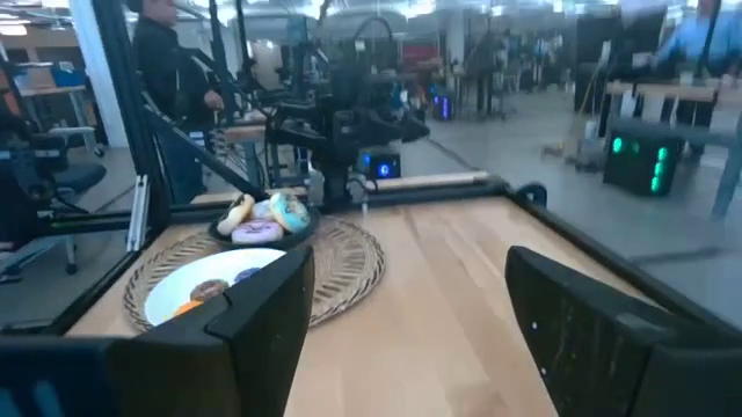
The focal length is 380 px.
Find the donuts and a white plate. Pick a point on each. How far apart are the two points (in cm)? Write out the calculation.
Donuts: pixel (266, 217), depth ≈ 67.1 cm
White plate: pixel (174, 294), depth ≈ 49.3 cm
Offset in the image plane ≈ 12.2 cm
Depth offset = 67.1 - 49.3 = 17.8 cm
Total distance = √(offset in the image plane² + depth offset²) = √(12.2² + 17.8²) = 21.6 cm
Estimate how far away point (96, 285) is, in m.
0.543
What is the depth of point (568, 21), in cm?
466.2
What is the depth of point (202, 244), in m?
0.653
